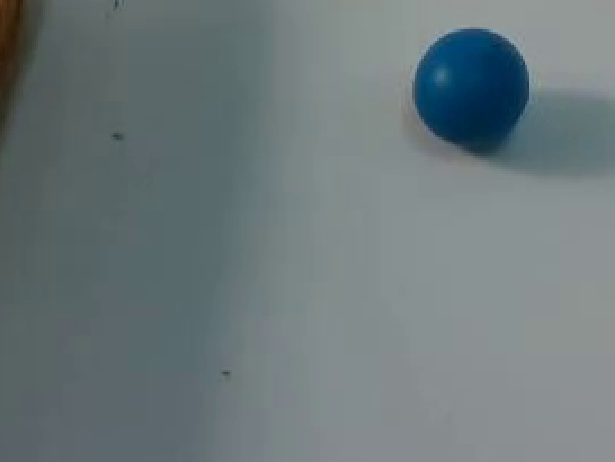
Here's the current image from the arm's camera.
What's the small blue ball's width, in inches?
1.7 inches wide.

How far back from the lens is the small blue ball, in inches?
I'd estimate 19.5 inches.

